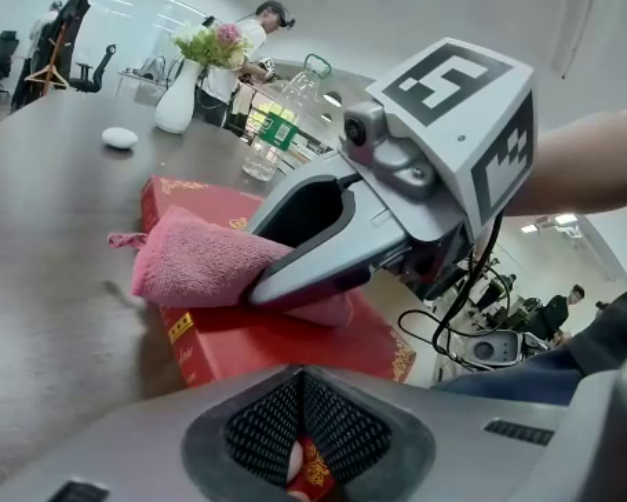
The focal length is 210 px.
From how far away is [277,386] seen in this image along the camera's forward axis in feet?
0.213

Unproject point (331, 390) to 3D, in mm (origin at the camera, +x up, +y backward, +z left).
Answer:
(-49, -64, -7)

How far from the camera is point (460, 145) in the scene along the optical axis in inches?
3.11

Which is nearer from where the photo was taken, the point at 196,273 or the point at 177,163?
the point at 196,273

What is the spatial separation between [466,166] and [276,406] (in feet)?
0.412

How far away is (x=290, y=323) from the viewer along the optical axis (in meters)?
0.140

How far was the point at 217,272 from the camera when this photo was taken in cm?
11.0

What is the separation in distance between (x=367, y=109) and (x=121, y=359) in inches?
8.49

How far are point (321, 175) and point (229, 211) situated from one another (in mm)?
110

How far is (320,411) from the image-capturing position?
68mm

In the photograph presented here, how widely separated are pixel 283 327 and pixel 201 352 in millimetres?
58

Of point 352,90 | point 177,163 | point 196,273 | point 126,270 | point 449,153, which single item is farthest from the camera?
point 352,90

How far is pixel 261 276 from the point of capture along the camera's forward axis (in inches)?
5.03

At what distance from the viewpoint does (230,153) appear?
587 mm

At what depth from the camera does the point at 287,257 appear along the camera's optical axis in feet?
0.414

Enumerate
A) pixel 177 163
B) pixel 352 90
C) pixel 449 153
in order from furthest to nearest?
pixel 352 90
pixel 177 163
pixel 449 153

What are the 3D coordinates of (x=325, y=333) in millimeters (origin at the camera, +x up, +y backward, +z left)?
(-61, -148, -10)

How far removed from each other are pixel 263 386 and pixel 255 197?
240 millimetres

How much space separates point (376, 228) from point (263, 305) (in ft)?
0.270

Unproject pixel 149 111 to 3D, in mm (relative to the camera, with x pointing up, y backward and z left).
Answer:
(506, -537, 571)

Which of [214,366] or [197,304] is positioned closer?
[214,366]

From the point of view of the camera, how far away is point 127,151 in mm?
271

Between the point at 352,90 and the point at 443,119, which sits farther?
the point at 352,90
